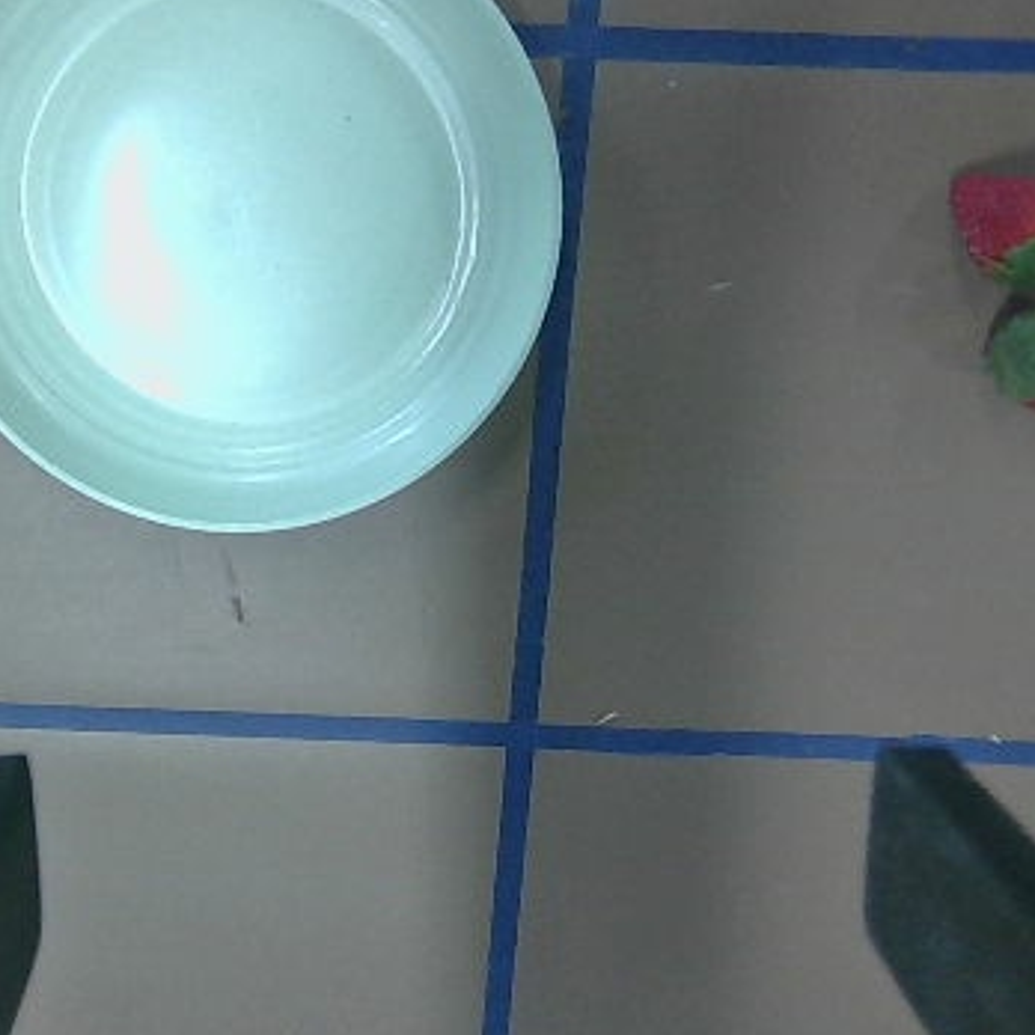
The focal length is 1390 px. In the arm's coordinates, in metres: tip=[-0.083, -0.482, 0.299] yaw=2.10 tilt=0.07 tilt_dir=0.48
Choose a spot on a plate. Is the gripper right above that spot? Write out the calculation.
Plate: pixel (230, 194)
Going straight down, the gripper lands at: (410, 308)
Error right in the picture ≈ -0.055 m
Error up in the picture ≈ 0.037 m
Picture right, in the arm's axes = (cos(yaw), sin(yaw)) = (cos(2.10), sin(2.10)) = (-0.505, 0.863)
Picture up, in the arm's axes = (-sin(yaw), cos(yaw)) = (-0.863, -0.505)
Move = error right · picture right + error up · picture up = -0.055 · (-0.505, 0.863) + 0.037 · (-0.863, -0.505) = (-0.004, -0.066) m
Target = tip + move = (-0.083, -0.482) + (-0.004, -0.066) = (-0.087, -0.548) m
Distance to move = √((-0.004)² + (-0.066)²) = 0.066 m
Lined up (within 0.02 m)? 0.066 ≥ 0.02, so no
